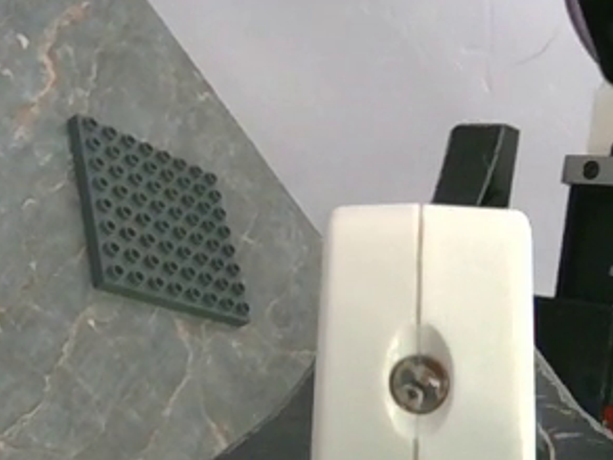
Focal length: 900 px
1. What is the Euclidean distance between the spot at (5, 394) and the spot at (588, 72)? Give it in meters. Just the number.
0.533
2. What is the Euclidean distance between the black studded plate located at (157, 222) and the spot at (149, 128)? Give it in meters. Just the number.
0.102
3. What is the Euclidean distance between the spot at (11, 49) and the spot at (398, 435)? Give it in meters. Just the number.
0.585
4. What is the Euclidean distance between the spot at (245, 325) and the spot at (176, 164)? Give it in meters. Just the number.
0.126
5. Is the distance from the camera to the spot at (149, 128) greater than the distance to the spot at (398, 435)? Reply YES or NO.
YES
